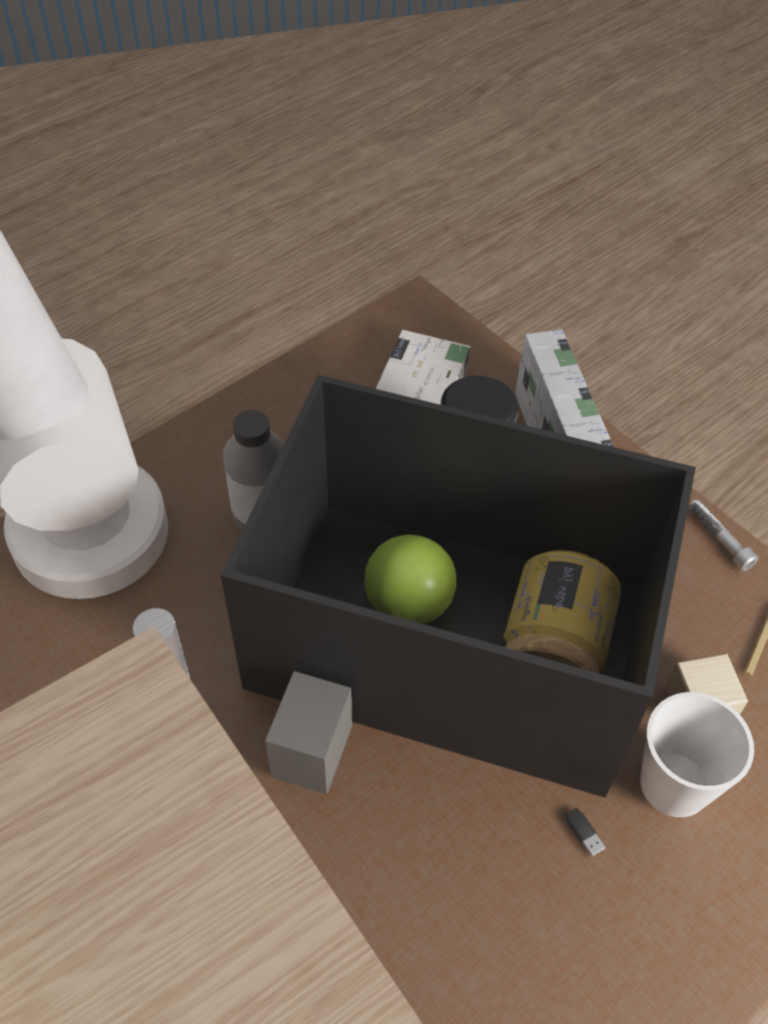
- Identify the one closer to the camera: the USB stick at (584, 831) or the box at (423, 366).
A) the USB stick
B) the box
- A
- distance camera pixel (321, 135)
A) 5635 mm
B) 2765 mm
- B
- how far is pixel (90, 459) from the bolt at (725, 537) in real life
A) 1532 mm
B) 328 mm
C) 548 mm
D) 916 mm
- C
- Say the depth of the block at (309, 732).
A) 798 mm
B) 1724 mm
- A
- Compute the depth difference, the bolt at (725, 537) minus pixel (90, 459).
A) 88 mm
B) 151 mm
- B
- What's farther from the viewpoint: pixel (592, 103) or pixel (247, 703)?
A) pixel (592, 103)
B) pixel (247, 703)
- A
